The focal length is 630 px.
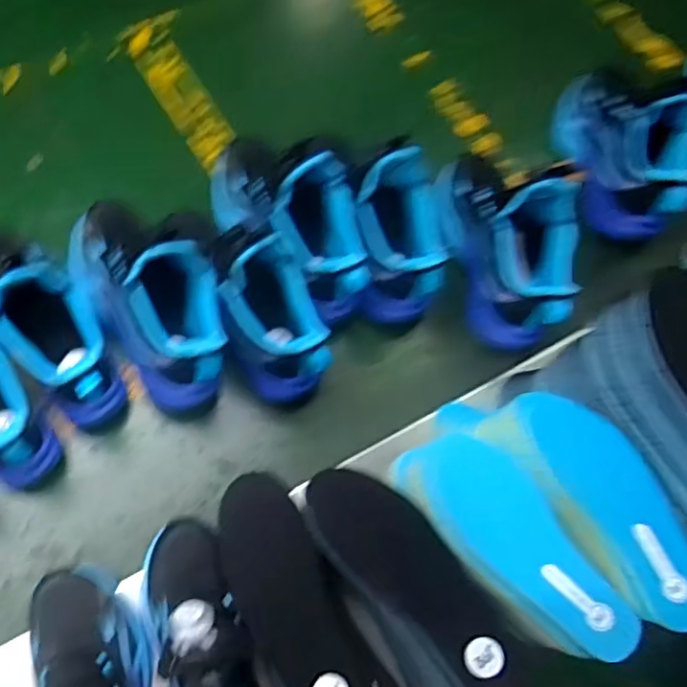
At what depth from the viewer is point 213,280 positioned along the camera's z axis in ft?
1.874

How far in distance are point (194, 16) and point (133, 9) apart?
78mm

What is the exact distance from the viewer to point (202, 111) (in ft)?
2.541

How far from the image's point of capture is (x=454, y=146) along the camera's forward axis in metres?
0.809

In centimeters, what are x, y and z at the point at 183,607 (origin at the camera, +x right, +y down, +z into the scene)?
(-11.3, 18.6, 40.8)

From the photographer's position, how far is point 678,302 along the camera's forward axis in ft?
1.812

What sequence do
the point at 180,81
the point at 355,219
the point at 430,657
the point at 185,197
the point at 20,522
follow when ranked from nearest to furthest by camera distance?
1. the point at 430,657
2. the point at 20,522
3. the point at 355,219
4. the point at 185,197
5. the point at 180,81

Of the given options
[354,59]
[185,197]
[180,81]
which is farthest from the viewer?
[354,59]

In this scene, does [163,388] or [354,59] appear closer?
[163,388]

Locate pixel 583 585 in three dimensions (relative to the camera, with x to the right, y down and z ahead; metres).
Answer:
(0.172, 0.183, 0.488)

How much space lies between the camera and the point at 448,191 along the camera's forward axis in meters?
0.754

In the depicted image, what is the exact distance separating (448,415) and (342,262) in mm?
178

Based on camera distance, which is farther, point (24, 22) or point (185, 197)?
point (24, 22)

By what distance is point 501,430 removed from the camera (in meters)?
0.528

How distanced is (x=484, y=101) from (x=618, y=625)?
73.6cm

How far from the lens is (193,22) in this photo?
2.742 feet

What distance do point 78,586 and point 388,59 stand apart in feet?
2.400

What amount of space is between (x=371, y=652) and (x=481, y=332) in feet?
1.136

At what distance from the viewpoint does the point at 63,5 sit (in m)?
0.808

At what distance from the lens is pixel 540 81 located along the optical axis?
0.974m

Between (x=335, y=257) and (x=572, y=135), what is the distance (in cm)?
36.5

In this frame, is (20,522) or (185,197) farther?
(185,197)

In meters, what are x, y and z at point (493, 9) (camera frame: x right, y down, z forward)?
(0.201, -0.476, 1.037)
